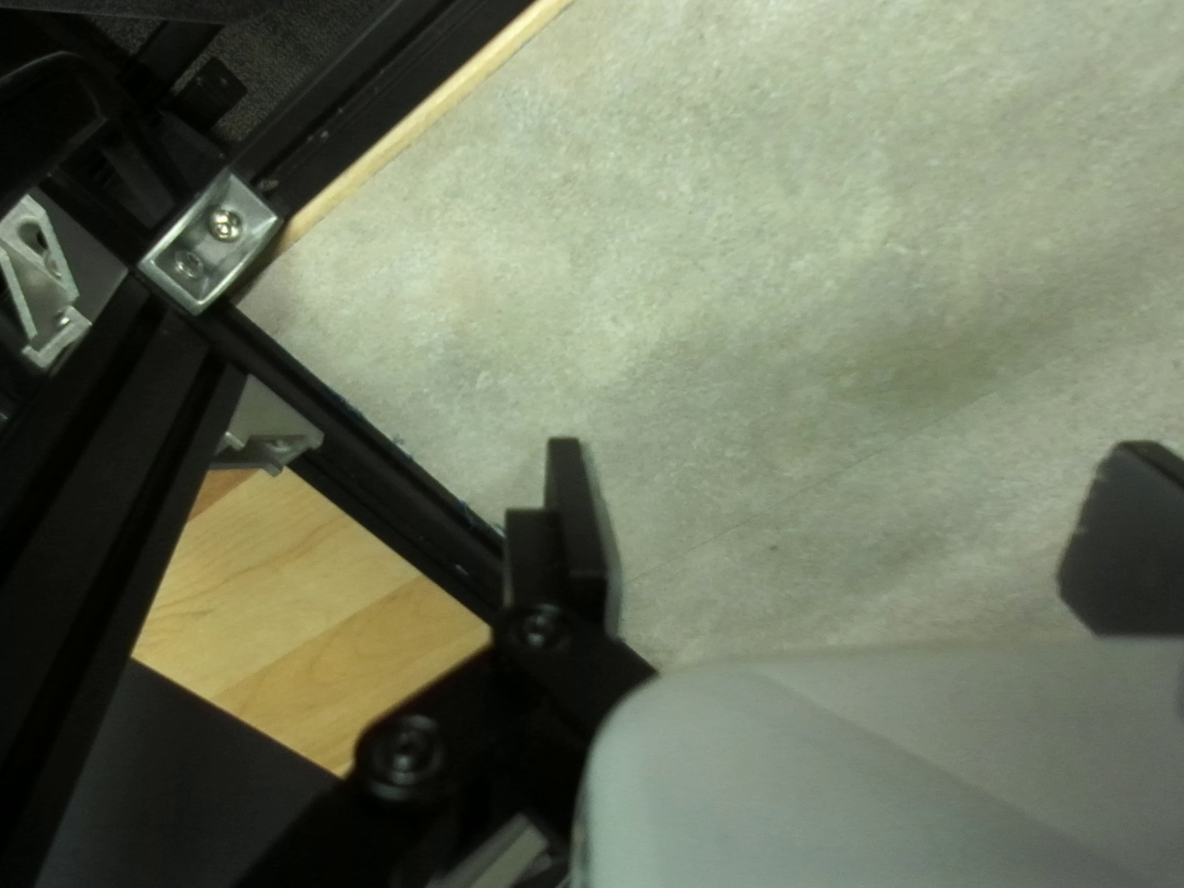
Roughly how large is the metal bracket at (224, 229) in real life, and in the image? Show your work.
Physical span ≈ 3.4 cm
Opposite edges: (167, 293), (256, 195)
Span in pixels = √((256 − 167)² + (293 − 195)²) = 132 px
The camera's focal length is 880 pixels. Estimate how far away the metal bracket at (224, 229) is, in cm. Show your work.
Distance from the camera = focal length × physical span / span in pixels = 880 × 3.4 / 132 = 22.7 cm
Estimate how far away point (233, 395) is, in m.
0.229
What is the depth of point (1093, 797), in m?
0.067
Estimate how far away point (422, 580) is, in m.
0.323
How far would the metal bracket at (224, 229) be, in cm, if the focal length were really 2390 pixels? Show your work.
Distance from the camera = focal length × physical span / span in pixels = 2390 × 3.4 / 132 = 61.6 cm
